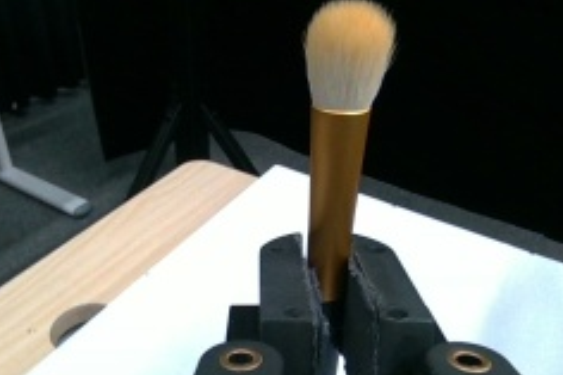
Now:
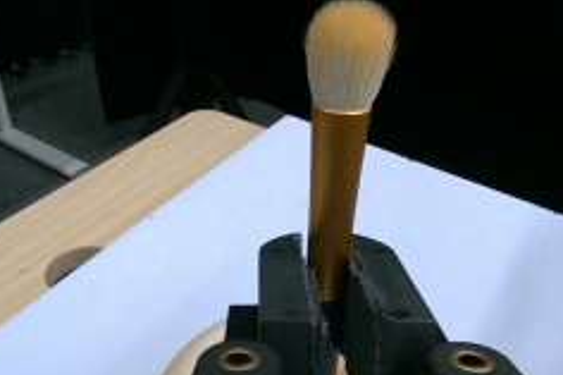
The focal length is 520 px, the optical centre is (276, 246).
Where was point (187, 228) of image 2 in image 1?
[182, 283]
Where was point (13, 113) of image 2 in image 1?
[13, 152]
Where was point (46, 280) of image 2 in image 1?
[51, 339]
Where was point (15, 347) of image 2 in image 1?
out of view
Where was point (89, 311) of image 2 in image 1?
[92, 371]
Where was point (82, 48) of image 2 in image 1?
[79, 86]
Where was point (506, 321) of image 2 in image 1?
hidden
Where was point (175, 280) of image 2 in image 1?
[172, 336]
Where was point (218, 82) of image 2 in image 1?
[212, 116]
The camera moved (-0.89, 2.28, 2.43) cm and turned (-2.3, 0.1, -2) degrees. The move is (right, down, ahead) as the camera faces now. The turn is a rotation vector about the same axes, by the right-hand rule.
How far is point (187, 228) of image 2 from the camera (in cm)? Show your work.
In image 1: (182, 283)
Lens distortion: small
With the camera's turn undone = (182, 283) rotated by (2.3, -0.1, 2) degrees = (180, 259)
Parallax in y = 259 - 228 = 31 px
Pixels from centre = 259 - 246 = 13 px
Depth = (focal length * move down - pixels from centre * move ahead) / parallax = (520 * 2.28 - 13 * 2.43) / 31 = (1185.6 - 31.59) / 31 = 1154.01 / 31 = 37.2 cm
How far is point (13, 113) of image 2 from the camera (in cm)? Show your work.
In image 1: (13, 152)
Lens distortion: small
With the camera's turn undone = (13, 152) rotated by (2.3, -0.1, 2) degrees = (13, 121)
Parallax in y = 121 - 113 = 8 px, too small to triangulate
Depth: about 184.6 cm
